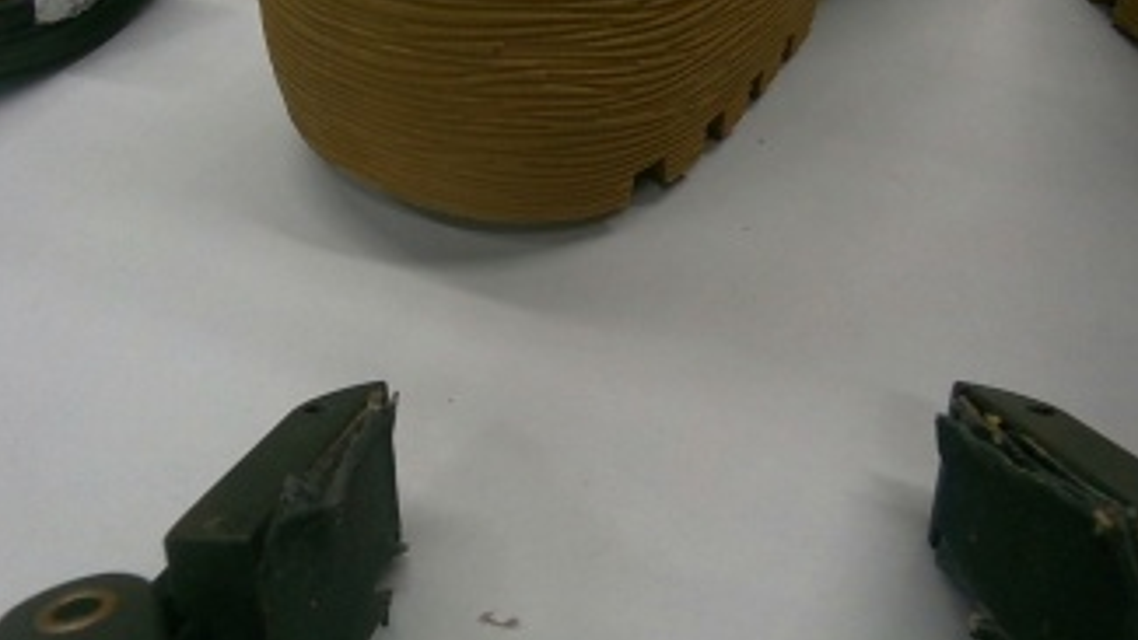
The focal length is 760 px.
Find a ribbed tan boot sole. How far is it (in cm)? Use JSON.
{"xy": [502, 89], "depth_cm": 11.4}
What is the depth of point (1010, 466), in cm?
7.5
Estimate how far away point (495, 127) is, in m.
0.119
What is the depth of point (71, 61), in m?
0.172
